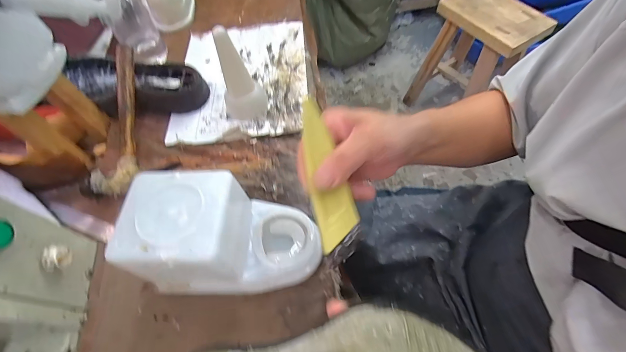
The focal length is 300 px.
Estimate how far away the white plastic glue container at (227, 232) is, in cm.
34.0
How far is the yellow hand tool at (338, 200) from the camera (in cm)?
24.4
